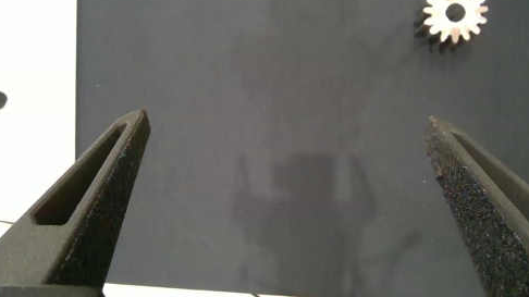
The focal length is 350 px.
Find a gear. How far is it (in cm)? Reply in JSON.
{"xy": [456, 9], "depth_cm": 30.1}
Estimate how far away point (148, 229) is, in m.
0.365
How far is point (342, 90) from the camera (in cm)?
33.9
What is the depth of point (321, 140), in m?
0.341
